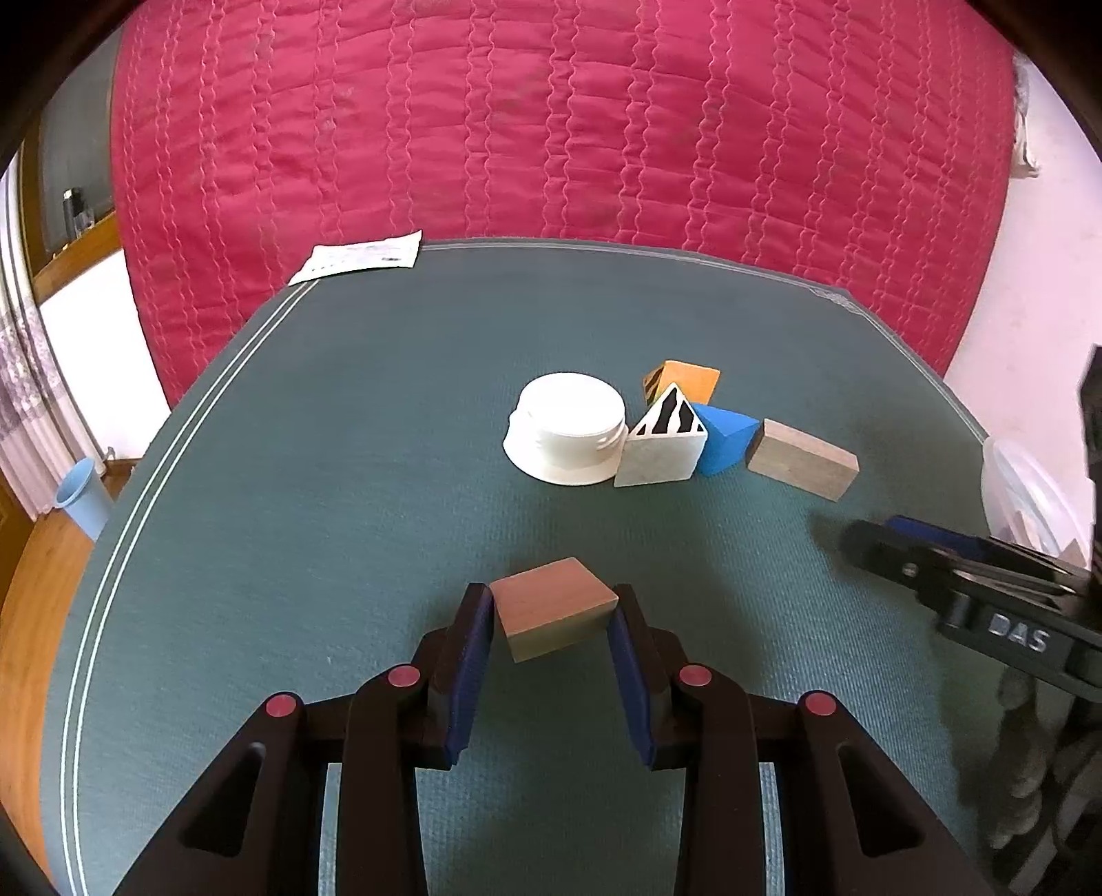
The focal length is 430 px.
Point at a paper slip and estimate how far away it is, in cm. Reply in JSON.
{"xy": [399, 250], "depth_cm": 40.8}
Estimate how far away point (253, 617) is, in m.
0.135
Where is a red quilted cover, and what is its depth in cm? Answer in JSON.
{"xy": [610, 150], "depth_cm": 41.4}
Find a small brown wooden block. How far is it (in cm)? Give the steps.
Location: (556, 604)
Edges: (501, 623), (606, 587)
Size in the image = √((606 - 501)² + (623 - 587)²) = 111 px
Physical size ≈ 3.0 cm
Depth = focal length · physical size / size in the image = 430 · 3.0 / 111 = 11.6 cm
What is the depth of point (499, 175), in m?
0.425
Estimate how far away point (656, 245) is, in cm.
51.0
